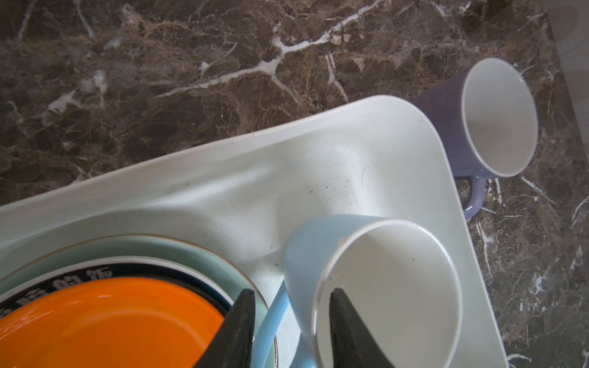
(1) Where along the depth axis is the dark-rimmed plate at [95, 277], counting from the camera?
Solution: It's roughly 125 mm from the lens.
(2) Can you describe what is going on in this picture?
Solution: A black gripper is at a light blue mug with a white inside, in a white container that also holds a stack of dishes, the top one orange. A purplish mug lies outside the container on a dark, marble-patterned surface with pale veins.
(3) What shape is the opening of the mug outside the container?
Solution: Its opening is round.
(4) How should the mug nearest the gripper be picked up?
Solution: Grip it gently by its wall or handle and lift it straight up so it doesn't knock the dishes beside it.
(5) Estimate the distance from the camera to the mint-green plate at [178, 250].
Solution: Close to 144 mm.
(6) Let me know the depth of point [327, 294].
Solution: Looks like 165 mm.
